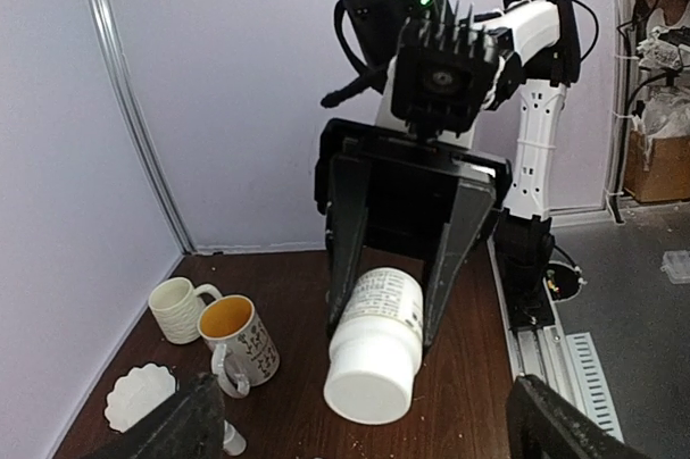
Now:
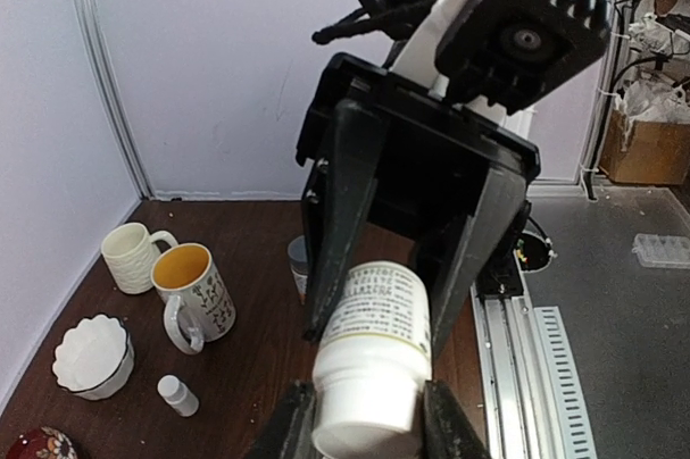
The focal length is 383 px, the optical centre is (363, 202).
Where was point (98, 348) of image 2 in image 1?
[148, 394]
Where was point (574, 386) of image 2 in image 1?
[608, 409]
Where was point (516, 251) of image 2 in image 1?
[547, 282]
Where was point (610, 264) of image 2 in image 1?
[640, 284]
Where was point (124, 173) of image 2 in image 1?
[166, 230]
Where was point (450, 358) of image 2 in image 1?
[485, 390]
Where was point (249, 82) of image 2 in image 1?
[280, 139]
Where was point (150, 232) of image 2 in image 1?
[195, 285]
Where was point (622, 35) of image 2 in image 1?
[630, 57]
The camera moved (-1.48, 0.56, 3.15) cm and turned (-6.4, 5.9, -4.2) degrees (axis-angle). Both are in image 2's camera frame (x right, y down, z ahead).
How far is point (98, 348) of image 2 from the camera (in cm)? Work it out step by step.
Match in image 1: (148, 394)
Lens distortion: too large to triangulate
Depth by eye: about 45.6 cm
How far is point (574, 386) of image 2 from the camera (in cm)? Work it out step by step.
Match in image 1: (608, 409)
Lens distortion: too large to triangulate
Depth by eye: about 39.2 cm
